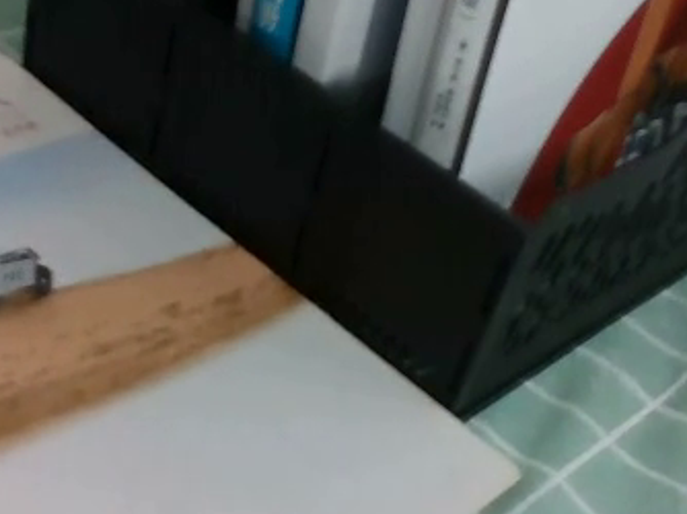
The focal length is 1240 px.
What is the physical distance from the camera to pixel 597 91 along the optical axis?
0.519m

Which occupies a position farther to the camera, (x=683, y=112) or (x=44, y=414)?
(x=683, y=112)

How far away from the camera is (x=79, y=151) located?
54.1cm

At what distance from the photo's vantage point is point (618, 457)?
0.485m

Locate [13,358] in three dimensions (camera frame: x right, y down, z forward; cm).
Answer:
(-11.5, 3.6, 43.2)

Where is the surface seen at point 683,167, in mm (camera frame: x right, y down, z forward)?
(142, -37, 524)

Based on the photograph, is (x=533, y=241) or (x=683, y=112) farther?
(x=683, y=112)

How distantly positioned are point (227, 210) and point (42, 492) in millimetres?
170

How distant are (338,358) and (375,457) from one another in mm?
51

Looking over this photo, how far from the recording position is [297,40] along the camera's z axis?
18.76 inches

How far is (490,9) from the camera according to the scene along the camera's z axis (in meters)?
0.430

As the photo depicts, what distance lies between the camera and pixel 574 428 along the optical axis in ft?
1.612

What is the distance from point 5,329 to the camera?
442mm

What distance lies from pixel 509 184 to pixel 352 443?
131mm

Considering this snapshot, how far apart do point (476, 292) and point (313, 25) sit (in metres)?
0.117

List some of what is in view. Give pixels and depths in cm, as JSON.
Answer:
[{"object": "black book holder", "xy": [233, 120], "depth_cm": 49.8}]

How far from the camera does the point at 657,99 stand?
0.567m
